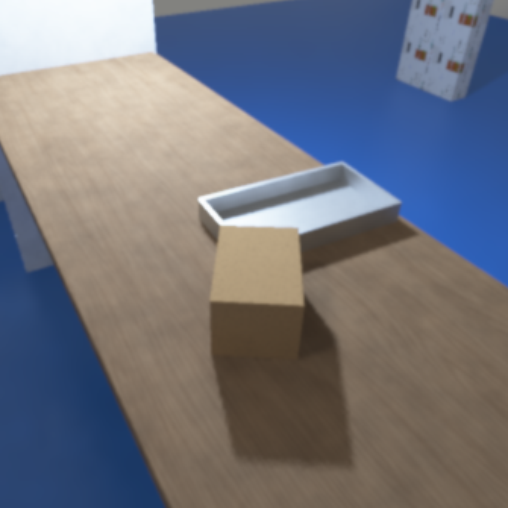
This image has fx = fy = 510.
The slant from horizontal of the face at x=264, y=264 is 0 degrees.
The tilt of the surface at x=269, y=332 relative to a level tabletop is 90 degrees.
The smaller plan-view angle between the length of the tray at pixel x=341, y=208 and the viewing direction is 59 degrees.
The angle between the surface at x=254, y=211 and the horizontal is 1 degree.
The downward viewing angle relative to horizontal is 37 degrees.
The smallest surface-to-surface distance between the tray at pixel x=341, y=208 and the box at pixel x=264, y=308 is 1.1 cm.
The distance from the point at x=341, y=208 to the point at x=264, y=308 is 36.9 cm.
